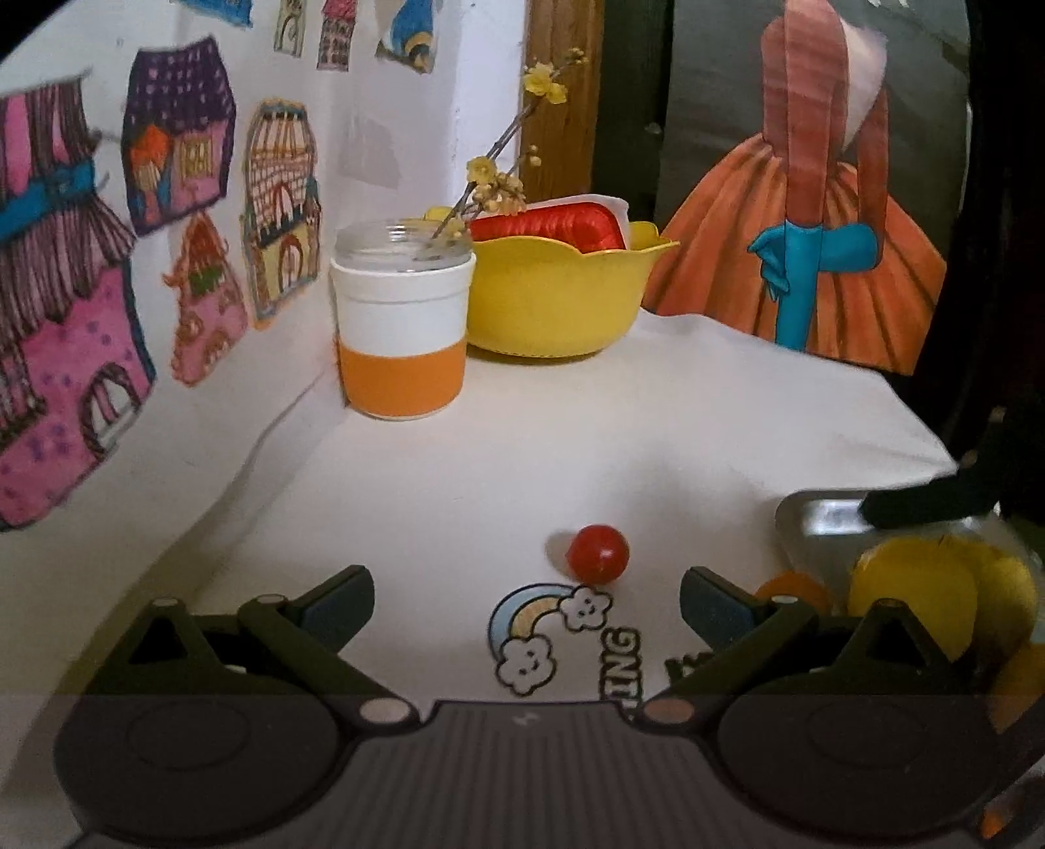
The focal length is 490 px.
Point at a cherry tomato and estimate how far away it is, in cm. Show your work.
Location: (600, 552)
Edge pixels: (584, 582), (612, 527)
Size in the image = sqrt((612 - 584)**2 + (582 - 527)**2) = 62 px
Actual size ~ 2.4 cm
Distance = focal length * actual size / size in the image = 490 * 2.4 / 62 = 19.0 cm
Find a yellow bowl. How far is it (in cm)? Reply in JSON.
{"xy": [542, 299], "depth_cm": 30.2}
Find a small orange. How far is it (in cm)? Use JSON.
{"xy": [792, 582], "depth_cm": 16.0}
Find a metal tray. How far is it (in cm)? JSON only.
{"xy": [821, 529], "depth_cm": 21.3}
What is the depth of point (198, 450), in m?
0.142
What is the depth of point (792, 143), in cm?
53.6
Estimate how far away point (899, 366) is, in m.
0.713
